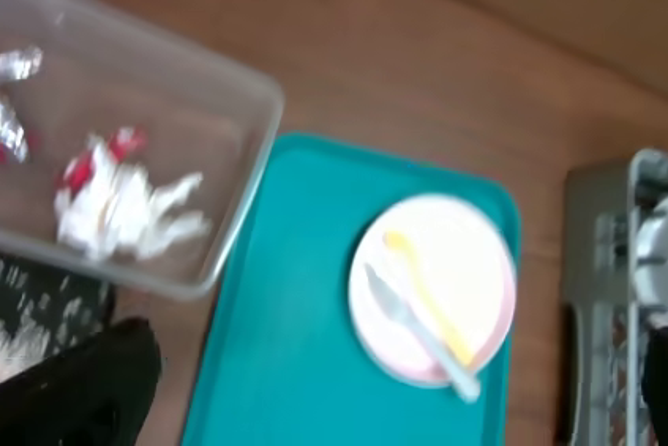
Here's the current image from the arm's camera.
Going 50 cm along the direction the fingers point: short of the tub near (237, 90) still?
(A) Yes
(B) No
B
Tell me whether the tub near (237, 90) is left or right of the end effector.
(A) right
(B) left
B
Lateral shift needed to align the end effector with the teal tray near (291, 290)?
(A) right by 10.7 cm
(B) left by 10.7 cm
B
Depth of the teal tray near (291, 290) from the viewer?
(A) 49.4 cm
(B) 81.1 cm
(C) 218.6 cm
(D) 133.1 cm
A
